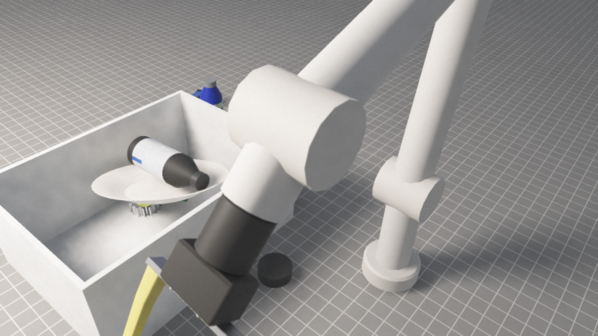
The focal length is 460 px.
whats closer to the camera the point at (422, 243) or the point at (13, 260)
The point at (13, 260) sits closer.

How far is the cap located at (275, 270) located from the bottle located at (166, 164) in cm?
Approximately 24.8 cm.

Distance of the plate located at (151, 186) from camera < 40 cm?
no

